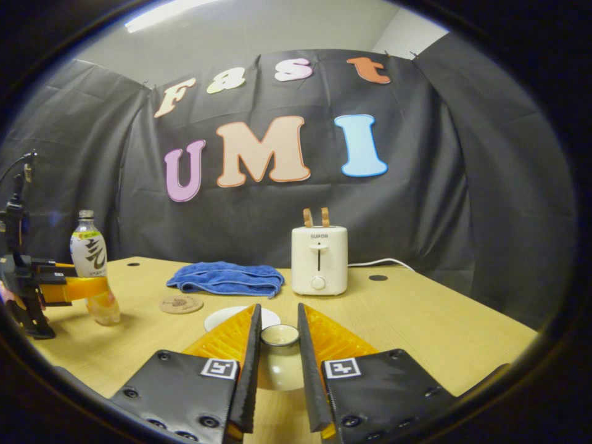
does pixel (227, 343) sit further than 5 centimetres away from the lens yep
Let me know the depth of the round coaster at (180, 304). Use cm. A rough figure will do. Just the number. 32
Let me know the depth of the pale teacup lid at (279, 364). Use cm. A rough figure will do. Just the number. 9
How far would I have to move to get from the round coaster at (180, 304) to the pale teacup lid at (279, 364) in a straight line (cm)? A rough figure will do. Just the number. 33
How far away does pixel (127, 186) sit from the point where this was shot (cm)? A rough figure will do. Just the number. 78
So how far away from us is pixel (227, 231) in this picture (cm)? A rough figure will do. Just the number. 76
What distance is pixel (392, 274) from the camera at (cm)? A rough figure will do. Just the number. 56
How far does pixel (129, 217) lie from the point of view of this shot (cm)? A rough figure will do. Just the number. 78
